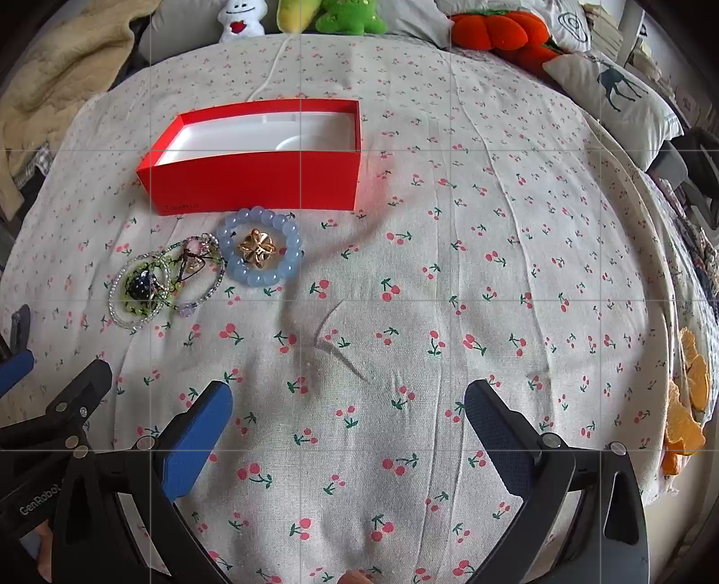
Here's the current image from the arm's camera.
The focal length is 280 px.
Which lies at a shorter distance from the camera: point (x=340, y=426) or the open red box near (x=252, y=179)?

Point (x=340, y=426)

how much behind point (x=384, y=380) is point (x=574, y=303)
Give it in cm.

~3.9 centimetres

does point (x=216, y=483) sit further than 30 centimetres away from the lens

No

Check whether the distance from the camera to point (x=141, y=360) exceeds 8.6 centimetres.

Yes

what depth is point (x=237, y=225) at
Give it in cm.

~20.1 centimetres

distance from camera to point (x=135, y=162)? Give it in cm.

~22.9 centimetres

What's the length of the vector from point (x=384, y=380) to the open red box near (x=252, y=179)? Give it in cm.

~16.5 centimetres

